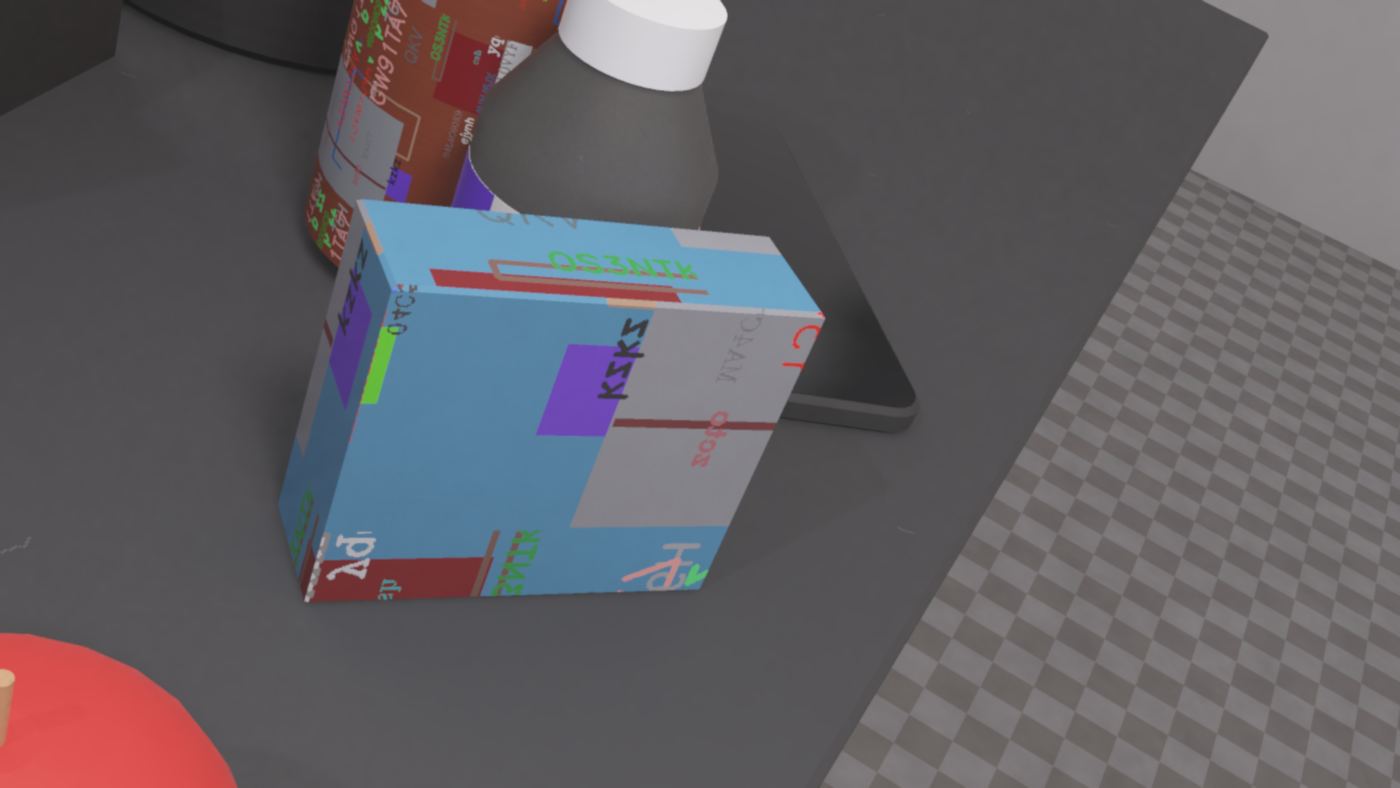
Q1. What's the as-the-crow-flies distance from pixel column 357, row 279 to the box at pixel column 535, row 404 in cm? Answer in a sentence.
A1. The distance of pixel column 357, row 279 from the box at pixel column 535, row 404 is about 3.8 centimeters.

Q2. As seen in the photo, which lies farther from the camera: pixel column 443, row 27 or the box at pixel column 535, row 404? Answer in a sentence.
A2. Ranking pixel column 443, row 27 and the box at pixel column 535, row 404 by depth, the farther comes out as pixel column 443, row 27.

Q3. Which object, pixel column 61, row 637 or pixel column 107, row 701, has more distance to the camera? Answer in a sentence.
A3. From the camera's viewpoint, the farther of pixel column 61, row 637 and pixel column 107, row 701 is pixel column 61, row 637.

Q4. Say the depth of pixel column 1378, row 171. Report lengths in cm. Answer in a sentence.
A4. The camera sees pixel column 1378, row 171 at a depth of 312.0 centimeters.

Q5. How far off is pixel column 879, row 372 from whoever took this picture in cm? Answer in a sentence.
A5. The distance from the camera to pixel column 879, row 372 is 42.1 centimeters.

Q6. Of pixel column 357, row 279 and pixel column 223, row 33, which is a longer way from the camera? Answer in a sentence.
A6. Between pixel column 357, row 279 and pixel column 223, row 33, the one lying at greater depth is pixel column 223, row 33.

